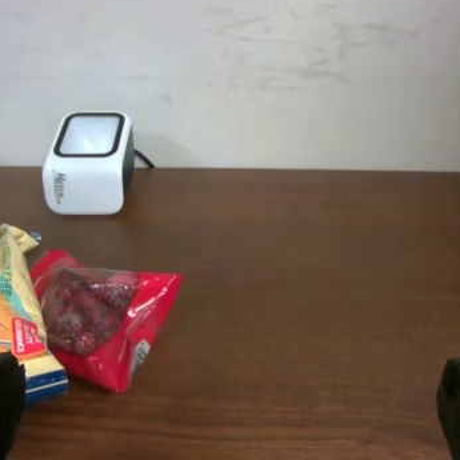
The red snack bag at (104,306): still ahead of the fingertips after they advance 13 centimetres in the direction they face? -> yes
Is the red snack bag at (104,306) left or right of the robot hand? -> left
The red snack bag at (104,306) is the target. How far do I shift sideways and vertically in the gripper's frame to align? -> 8.8 centimetres left, then 10.9 centimetres down
